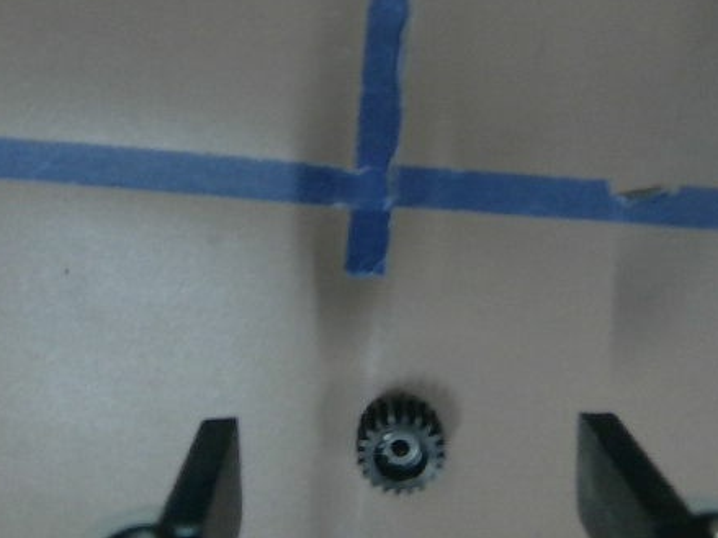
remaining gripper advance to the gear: 2.3 centimetres
